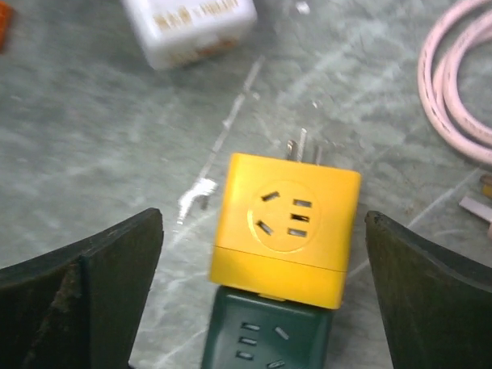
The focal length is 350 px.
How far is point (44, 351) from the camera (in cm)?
7.5
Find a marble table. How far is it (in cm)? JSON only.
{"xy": [49, 143], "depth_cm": 24.1}
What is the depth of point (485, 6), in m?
0.197
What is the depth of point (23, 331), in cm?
6.8
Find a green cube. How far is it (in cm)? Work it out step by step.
Pixel: (267, 337)
Edges: (209, 326), (326, 349)
Span in the image = √((326 - 209)² + (349 - 326)²) = 119 px
Physical span ≈ 5.4 cm
Depth = focal length · physical span / span in the image = 350 · 5.4 / 119 = 15.9 cm
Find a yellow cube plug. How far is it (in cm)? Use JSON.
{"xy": [287, 232], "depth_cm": 15.1}
